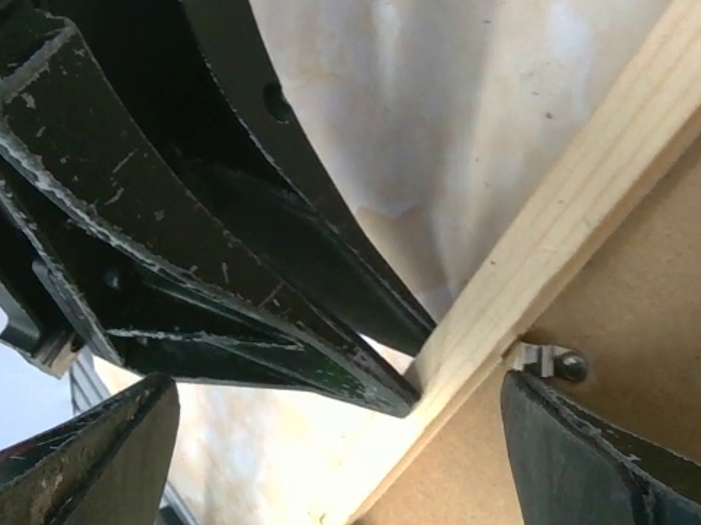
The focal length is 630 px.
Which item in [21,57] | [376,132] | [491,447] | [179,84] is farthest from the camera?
[376,132]

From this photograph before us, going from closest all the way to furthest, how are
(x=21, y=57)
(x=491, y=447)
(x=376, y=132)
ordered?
(x=21, y=57) → (x=491, y=447) → (x=376, y=132)

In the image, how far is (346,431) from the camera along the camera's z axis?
23.3 centimetres

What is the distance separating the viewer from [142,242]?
117mm

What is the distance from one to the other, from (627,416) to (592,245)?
0.122ft

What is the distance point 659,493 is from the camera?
0.077 m

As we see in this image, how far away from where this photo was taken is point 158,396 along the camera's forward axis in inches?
5.14

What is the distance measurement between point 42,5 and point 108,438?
7.4 cm

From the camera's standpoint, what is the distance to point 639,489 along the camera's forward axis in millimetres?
80

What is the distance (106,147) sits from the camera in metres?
0.109

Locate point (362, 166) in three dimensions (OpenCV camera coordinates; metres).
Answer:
(0.004, -0.030, 0.198)

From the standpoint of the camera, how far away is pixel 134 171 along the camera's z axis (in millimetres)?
114

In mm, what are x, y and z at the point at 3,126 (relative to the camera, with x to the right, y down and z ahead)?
(-51, -20, 94)

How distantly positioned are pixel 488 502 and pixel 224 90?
123 millimetres

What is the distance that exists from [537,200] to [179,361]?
0.321ft

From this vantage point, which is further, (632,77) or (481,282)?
(481,282)

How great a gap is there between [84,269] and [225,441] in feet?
0.711

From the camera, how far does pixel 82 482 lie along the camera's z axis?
9.4 cm

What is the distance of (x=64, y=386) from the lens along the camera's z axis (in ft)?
1.908

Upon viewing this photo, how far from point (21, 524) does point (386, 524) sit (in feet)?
0.484

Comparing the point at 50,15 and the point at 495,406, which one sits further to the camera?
the point at 495,406

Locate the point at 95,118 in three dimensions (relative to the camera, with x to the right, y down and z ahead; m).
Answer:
(-0.043, -0.024, 0.106)

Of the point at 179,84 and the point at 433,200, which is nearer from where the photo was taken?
the point at 179,84
